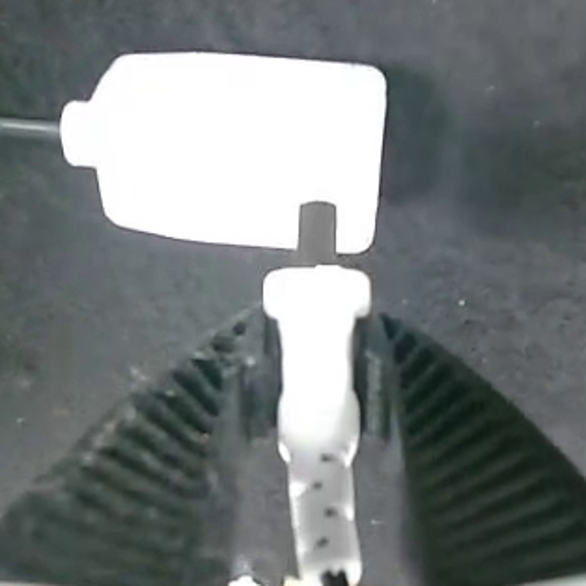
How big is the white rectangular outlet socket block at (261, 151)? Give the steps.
True span ≈ 5.0 cm
Endpoints: (62, 136), (379, 161)
Apparent span = sqrt((379 - 62)^2 + (161 - 136)^2) = 318 px
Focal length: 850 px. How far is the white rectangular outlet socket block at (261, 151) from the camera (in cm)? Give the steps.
Depth = focal length * true span / apparent span = 850 * 5.0 / 318 = 13.4 cm
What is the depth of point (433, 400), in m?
0.11
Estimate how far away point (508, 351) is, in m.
0.19
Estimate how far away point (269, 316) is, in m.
0.13
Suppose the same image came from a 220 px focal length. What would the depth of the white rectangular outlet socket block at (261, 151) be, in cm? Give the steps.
Depth = focal length * true span / apparent span = 220 * 5.0 / 318 = 3.5 cm
